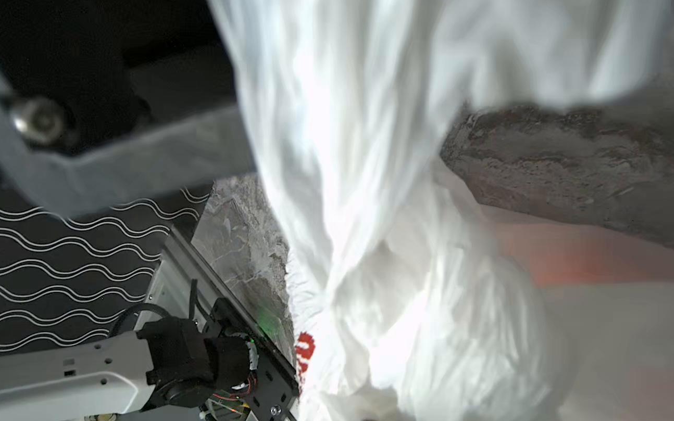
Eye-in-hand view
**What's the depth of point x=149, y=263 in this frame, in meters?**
About 0.680 m

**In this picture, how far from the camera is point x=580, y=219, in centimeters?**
About 28.1 cm

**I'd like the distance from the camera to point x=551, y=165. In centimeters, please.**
About 30.5 cm

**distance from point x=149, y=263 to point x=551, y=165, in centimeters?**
About 67.3 cm

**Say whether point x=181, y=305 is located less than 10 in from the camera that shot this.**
No

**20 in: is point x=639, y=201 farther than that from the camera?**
No

